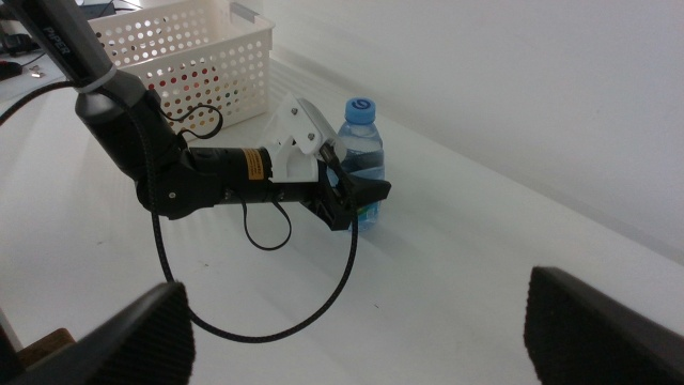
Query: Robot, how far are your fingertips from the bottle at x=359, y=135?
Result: It's 0.398 m.
